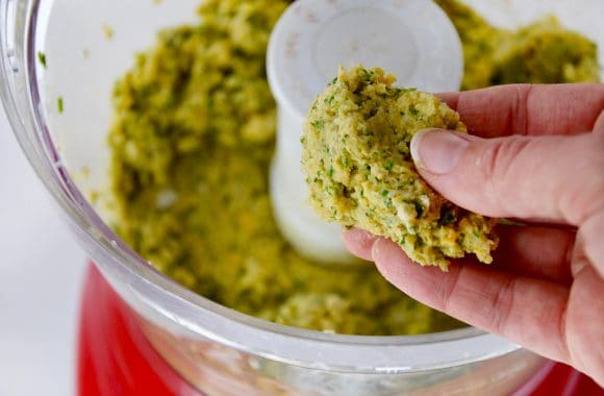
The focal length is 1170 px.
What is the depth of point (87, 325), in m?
0.385
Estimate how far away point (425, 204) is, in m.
0.281
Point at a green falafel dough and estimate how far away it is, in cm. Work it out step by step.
Location: (385, 168)
Endpoints: (325, 89), (483, 262)
Apparent span = √((483 - 325)² + (262 - 89)²) = 234 px
Real span ≈ 5.8 cm
Distance from the camera = focal length · real span / apparent span = 1170 · 5.8 / 234 = 29.0 cm
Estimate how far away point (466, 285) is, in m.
0.304
